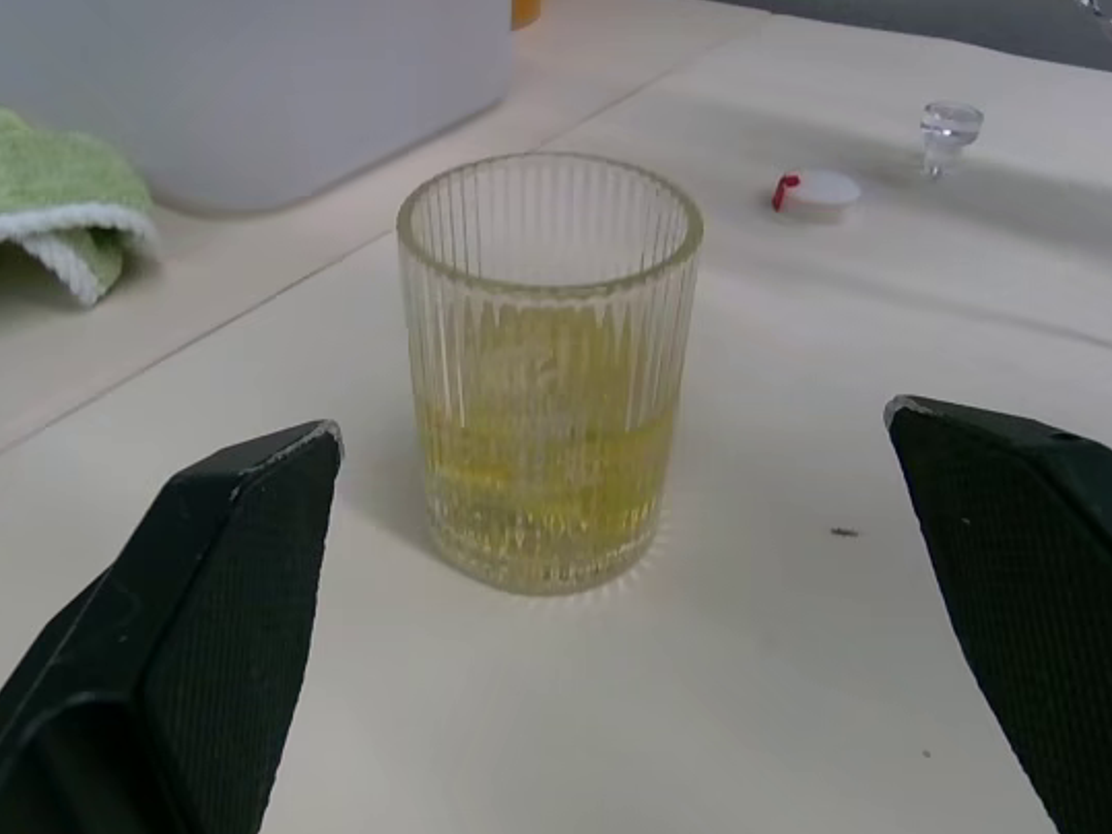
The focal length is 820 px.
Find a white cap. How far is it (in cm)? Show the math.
Location: (809, 195)
Edges: (777, 186), (856, 204)
Size in pixels = sqrt((856 - 777)**2 + (204 - 186)**2) = 81 px
Actual size ~ 3.6 cm
Depth = focal length * actual size / size in pixels = 820 * 3.6 / 81 = 36.4 cm
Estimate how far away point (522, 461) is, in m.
0.19
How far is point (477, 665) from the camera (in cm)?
19.7
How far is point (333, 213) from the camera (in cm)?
38.4
